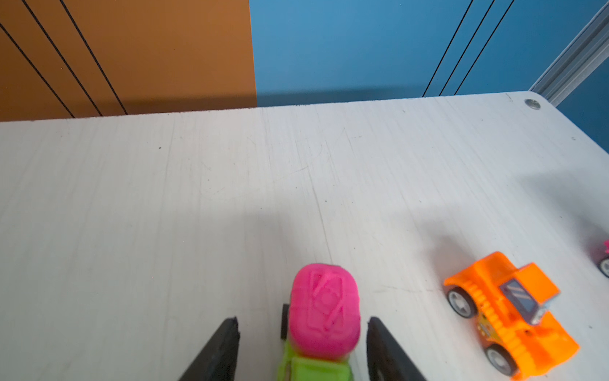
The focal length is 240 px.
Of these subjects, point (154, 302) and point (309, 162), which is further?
point (309, 162)

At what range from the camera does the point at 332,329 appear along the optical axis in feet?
0.262

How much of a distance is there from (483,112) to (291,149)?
0.171 metres

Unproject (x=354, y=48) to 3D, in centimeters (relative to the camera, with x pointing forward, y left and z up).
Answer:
(37.6, -7.6, 20.3)

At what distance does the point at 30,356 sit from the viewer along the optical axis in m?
0.096

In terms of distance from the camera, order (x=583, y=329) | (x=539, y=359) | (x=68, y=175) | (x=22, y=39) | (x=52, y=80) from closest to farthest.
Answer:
(x=539, y=359) < (x=583, y=329) < (x=68, y=175) < (x=22, y=39) < (x=52, y=80)

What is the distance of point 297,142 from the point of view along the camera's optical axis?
0.571ft

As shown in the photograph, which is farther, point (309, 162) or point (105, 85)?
point (105, 85)

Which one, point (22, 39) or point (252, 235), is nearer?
point (252, 235)

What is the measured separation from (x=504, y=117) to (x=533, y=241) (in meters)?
0.114

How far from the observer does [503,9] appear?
0.378 meters

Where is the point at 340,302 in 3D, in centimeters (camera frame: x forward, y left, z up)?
(8.5, -1.3, -3.6)

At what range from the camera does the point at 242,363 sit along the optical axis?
0.101 m

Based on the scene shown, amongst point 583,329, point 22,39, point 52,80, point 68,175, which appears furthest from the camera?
point 52,80

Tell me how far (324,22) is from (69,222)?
34.9cm

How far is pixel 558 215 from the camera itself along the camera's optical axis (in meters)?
0.156

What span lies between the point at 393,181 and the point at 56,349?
7.23 inches

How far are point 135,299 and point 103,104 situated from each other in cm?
37.6

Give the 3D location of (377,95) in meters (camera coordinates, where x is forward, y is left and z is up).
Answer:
(0.456, -0.136, 0.166)

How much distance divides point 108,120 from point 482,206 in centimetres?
25.7

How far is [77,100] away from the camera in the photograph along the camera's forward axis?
13.77 inches

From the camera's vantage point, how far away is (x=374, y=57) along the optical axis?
0.395 meters

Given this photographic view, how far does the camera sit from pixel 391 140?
0.182 m
